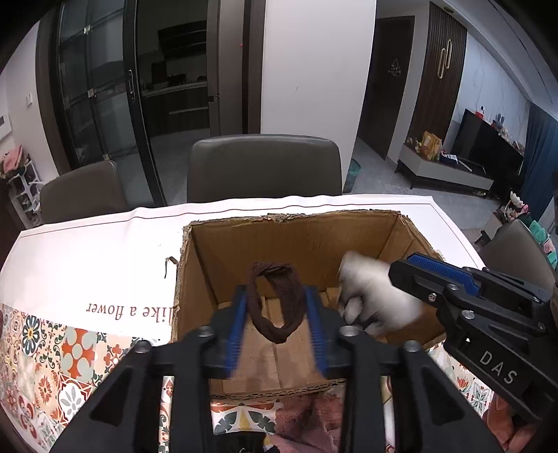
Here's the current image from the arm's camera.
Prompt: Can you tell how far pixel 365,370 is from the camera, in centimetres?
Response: About 5.3 centimetres

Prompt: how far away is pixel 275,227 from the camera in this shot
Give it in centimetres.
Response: About 19.9 centimetres

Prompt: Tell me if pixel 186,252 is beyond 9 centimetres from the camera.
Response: Yes

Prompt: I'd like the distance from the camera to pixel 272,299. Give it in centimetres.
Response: About 28.7 centimetres

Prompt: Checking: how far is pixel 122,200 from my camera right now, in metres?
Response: About 0.420 metres

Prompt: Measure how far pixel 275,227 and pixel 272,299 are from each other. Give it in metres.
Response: About 0.129 metres

